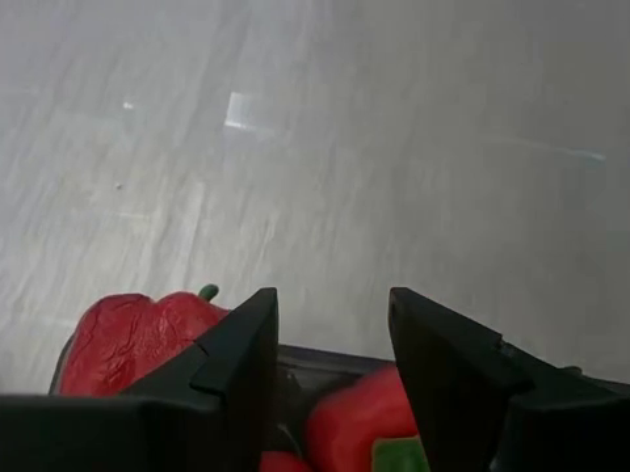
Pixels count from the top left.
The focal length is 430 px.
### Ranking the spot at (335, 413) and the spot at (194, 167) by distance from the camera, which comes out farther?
spot at (194, 167)

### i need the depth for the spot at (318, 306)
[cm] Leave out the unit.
27.0

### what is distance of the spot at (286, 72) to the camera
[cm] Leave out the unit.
31.9

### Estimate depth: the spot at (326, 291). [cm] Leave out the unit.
27.4

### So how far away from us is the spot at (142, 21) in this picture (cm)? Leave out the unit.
31.2

